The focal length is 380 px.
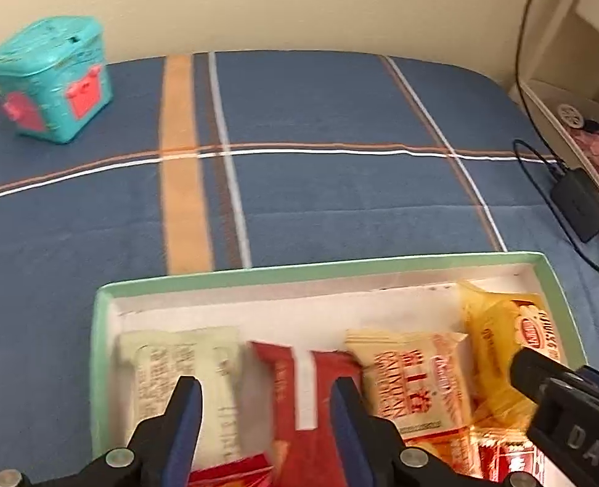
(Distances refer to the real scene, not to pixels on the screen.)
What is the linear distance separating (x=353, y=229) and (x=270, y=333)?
89mm

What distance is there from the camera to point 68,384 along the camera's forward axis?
16.1 centimetres

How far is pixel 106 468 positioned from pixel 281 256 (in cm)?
16.9

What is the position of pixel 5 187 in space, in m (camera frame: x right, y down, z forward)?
(-0.214, -0.049, 0.217)

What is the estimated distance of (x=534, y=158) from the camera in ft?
1.168

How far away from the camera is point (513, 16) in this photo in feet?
1.305

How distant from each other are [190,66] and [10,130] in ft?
0.577

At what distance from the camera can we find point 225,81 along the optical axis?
0.314 m

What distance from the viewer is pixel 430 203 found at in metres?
0.272

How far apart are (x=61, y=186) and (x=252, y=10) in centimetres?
26.6

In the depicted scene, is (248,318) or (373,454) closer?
(373,454)

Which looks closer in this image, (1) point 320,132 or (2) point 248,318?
(2) point 248,318

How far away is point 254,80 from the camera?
0.321 m

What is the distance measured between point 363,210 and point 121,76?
0.255 metres

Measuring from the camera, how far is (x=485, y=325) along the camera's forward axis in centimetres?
19.3

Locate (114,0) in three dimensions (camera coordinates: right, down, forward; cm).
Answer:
(-17.3, -25.0, 28.8)

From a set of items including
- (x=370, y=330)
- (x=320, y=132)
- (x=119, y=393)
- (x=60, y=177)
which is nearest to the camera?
(x=119, y=393)

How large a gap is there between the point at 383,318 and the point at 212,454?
122 millimetres

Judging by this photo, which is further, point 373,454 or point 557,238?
point 557,238

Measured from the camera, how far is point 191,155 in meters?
0.252

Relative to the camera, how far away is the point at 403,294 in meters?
0.226

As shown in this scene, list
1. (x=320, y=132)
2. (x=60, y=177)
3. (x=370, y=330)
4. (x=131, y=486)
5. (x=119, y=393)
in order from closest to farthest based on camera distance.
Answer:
(x=131, y=486), (x=119, y=393), (x=370, y=330), (x=60, y=177), (x=320, y=132)

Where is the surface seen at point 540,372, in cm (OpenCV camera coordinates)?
(9.9, 4.8, 12.4)
